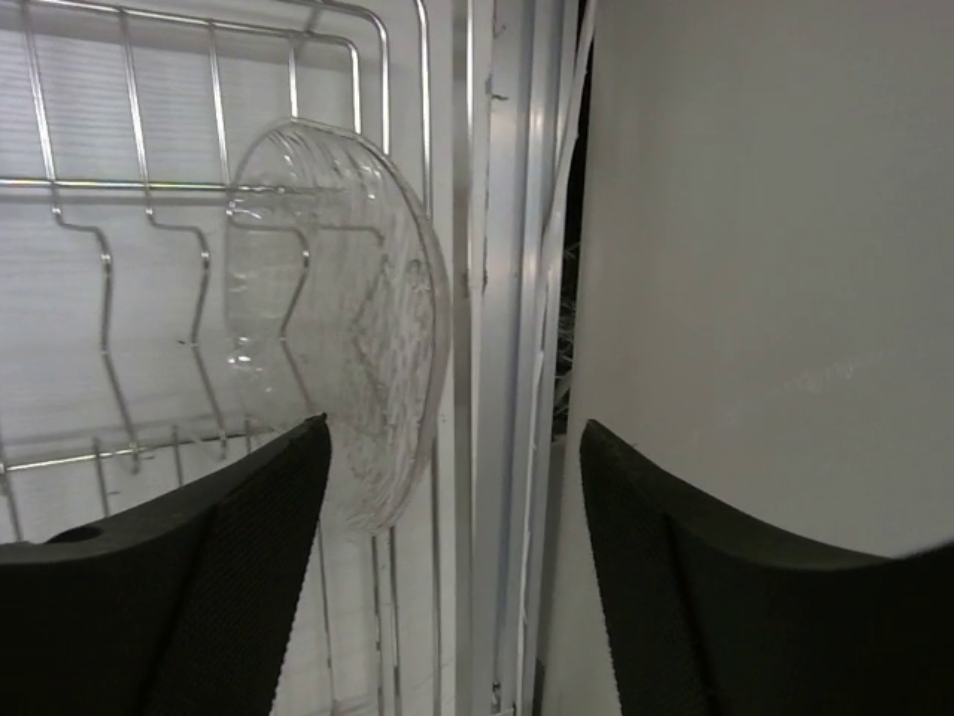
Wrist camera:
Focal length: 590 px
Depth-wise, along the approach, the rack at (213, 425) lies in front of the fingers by eight centimetres.
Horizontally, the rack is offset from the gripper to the left.
